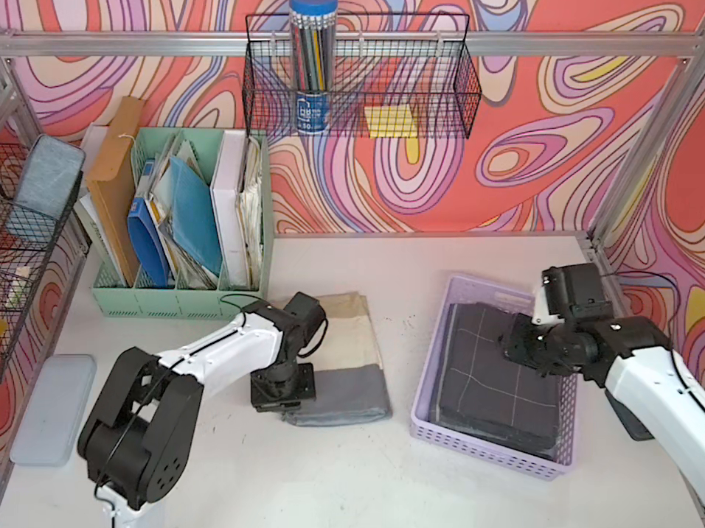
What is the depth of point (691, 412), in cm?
49.5
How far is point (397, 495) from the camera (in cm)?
86.5
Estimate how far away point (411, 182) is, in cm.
116.2
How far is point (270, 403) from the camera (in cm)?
83.1
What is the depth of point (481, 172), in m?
1.151
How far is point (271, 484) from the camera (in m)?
0.897
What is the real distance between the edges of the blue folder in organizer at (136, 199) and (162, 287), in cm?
19.5
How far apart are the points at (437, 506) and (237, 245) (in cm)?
56.2
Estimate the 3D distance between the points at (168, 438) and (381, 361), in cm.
54.8
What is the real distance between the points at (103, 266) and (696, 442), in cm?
97.4
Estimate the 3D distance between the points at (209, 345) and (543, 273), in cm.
42.3
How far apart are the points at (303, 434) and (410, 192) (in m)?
0.572
